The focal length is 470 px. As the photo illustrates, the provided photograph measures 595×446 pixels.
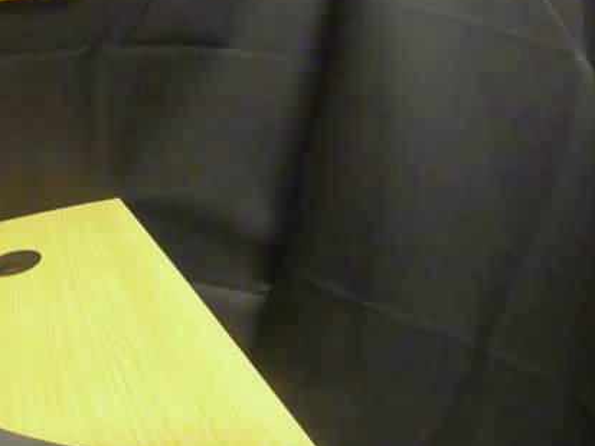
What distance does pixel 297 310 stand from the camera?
625 millimetres

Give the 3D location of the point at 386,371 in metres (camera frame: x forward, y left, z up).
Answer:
(0.540, -0.117, -0.200)

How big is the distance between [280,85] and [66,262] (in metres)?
0.379

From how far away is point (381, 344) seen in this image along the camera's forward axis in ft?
1.794

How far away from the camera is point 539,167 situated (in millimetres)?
428

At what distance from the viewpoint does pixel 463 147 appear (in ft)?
1.568

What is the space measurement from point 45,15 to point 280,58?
29.1 centimetres

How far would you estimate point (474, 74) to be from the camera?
0.458m

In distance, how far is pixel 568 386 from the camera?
1.324ft

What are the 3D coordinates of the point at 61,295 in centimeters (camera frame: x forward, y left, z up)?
(32.5, 18.4, -5.9)

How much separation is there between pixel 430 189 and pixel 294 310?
26.7 centimetres

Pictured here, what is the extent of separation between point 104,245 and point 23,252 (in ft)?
0.268

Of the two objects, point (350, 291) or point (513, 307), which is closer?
point (513, 307)

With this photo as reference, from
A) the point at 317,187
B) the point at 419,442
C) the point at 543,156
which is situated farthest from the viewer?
the point at 317,187

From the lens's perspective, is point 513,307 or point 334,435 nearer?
point 513,307

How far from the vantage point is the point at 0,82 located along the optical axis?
42.3cm

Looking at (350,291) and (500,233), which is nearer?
(500,233)

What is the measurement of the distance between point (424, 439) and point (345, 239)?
29.8 centimetres

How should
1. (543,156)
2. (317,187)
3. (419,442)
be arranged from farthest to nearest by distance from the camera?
(317,187), (419,442), (543,156)

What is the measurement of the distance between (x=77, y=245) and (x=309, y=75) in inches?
15.39

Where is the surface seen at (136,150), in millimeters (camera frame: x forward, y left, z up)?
(553, 193, 111)

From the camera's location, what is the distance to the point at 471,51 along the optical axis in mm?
455

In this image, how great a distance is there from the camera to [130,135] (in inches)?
21.20
